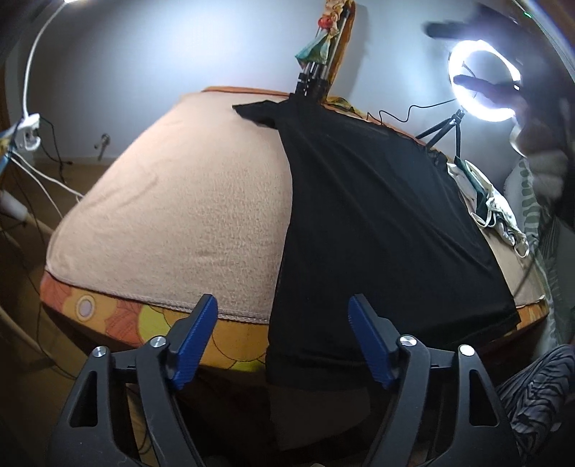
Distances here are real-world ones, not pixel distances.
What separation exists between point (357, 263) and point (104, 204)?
25.0 centimetres

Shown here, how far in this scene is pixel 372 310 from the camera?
92 millimetres

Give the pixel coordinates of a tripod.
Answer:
(458, 116)

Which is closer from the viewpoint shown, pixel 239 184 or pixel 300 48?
pixel 239 184

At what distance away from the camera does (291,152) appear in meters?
0.269

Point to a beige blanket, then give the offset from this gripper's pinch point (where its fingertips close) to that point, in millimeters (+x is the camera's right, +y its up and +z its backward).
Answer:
(187, 216), offset (-82, 54, -46)

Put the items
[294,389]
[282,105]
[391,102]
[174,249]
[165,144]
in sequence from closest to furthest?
[294,389], [174,249], [165,144], [282,105], [391,102]

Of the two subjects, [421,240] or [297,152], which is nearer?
[421,240]

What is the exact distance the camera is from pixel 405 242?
0.675 feet

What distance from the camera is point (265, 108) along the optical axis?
35.5 cm

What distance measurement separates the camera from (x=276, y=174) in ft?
0.779

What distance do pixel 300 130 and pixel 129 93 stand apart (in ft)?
1.850

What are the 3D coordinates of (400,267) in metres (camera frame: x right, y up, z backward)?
(0.110, -0.027, -0.185)

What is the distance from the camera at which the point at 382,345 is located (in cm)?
7.0

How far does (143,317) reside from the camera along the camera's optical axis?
0.383ft

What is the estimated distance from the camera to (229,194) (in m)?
0.203

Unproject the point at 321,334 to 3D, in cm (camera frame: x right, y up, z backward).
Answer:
(2.5, -6.3, -13.4)

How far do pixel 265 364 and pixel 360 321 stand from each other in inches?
2.54

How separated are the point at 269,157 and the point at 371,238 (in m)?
0.154
